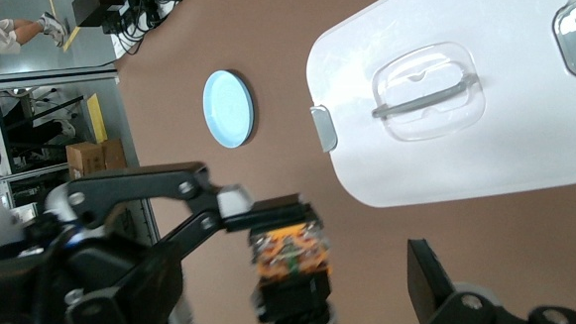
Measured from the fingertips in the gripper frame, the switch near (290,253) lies 0.7 cm left, 4.1 cm down and 7.3 cm forward.
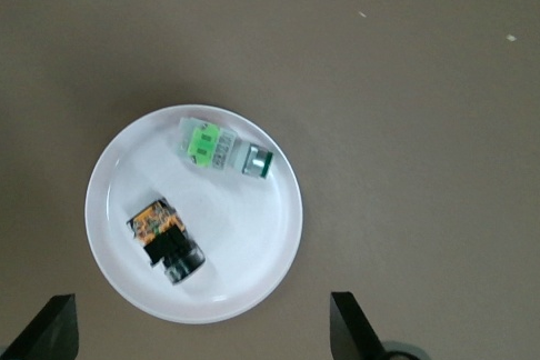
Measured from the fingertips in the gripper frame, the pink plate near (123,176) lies 8.2 cm left, 0.6 cm up and 21.8 cm forward.
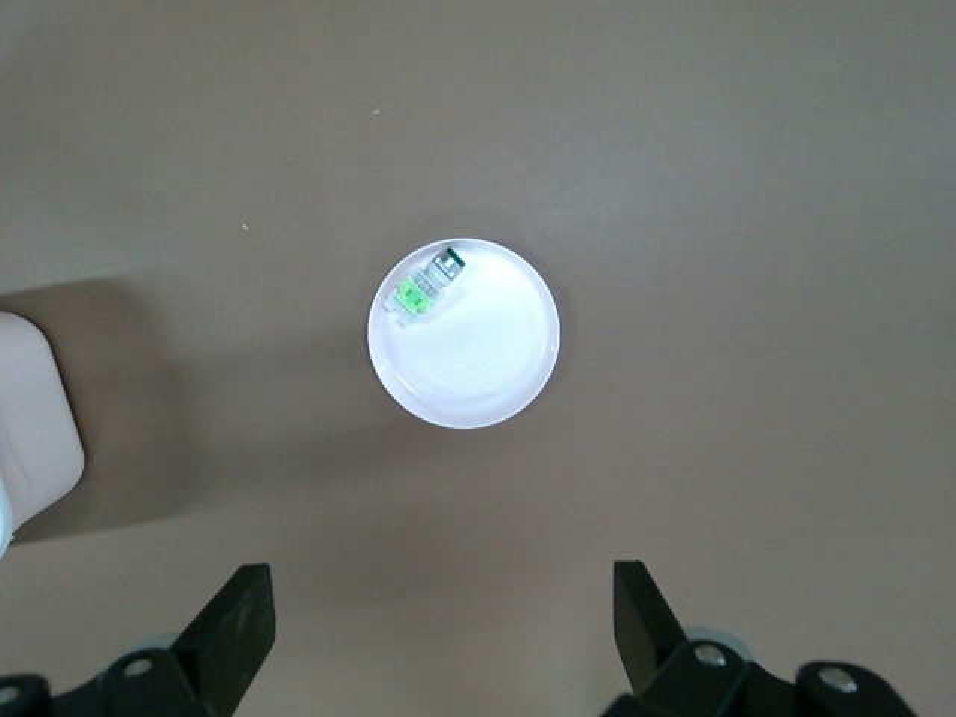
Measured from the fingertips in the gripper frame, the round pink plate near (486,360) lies 1.9 cm right, 1.2 cm up and 41.5 cm forward.
